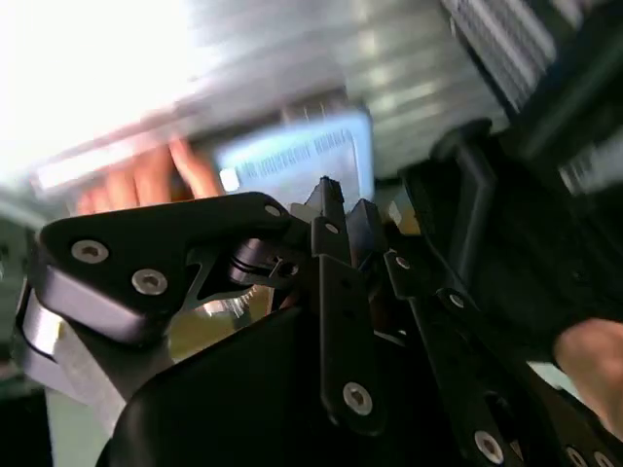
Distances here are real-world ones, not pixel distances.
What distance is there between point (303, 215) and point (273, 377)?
0.067 metres

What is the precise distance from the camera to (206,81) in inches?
9.74

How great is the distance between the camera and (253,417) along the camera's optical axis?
6.2 centimetres

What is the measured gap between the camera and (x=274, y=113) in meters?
0.289

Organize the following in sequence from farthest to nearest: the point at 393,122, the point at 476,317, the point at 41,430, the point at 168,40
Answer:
the point at 41,430 → the point at 393,122 → the point at 168,40 → the point at 476,317

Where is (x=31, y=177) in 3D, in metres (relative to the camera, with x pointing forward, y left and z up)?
(0.275, 0.201, 0.038)

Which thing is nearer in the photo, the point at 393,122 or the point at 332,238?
the point at 332,238

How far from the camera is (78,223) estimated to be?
3.02 inches

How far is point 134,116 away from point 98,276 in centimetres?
21.8

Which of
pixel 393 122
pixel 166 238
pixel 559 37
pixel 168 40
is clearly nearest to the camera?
pixel 166 238

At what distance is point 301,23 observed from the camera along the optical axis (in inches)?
9.05

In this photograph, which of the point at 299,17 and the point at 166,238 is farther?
the point at 299,17

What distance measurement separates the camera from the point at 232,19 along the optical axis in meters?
0.215

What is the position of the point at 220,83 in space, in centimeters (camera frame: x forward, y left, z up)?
(25.2, 5.9, 9.7)

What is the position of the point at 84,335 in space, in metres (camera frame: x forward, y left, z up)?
(0.069, 0.041, -0.019)

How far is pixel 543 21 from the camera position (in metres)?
0.154

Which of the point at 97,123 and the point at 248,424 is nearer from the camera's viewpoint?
the point at 248,424

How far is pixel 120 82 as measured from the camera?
0.747ft

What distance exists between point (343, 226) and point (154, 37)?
0.540ft

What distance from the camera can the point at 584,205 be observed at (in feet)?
0.621

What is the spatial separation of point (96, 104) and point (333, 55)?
0.507ft

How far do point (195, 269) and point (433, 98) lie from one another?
295 mm

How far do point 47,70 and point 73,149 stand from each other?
0.069 metres
